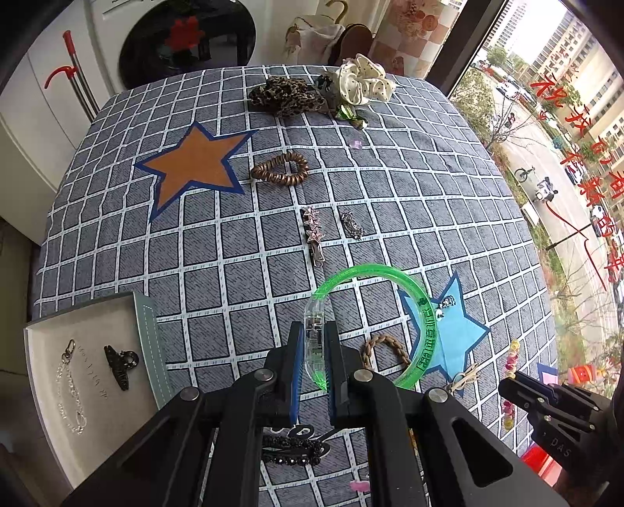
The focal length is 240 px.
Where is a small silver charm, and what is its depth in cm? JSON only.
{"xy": [356, 231], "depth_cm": 23.6}
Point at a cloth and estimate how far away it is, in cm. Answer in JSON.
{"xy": [360, 80], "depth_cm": 25.4}
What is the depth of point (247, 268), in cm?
21.0
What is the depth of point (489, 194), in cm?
30.2
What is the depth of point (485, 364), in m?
0.213
